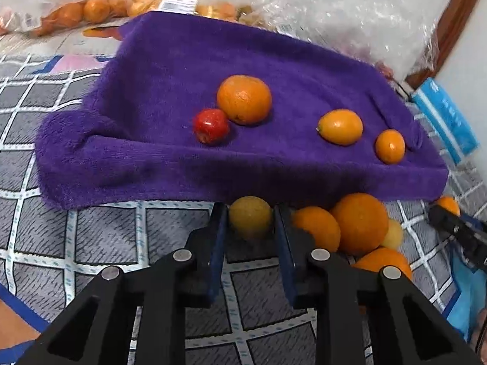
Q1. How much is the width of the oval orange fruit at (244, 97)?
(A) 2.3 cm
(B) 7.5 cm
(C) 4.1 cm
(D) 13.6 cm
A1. C

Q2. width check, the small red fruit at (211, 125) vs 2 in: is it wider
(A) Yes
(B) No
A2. B

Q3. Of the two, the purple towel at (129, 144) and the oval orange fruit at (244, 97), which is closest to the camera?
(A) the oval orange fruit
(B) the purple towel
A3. B

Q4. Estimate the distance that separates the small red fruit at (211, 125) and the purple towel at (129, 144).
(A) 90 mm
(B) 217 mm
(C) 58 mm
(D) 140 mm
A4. C

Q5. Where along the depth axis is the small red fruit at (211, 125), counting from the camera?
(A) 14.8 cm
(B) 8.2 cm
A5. A

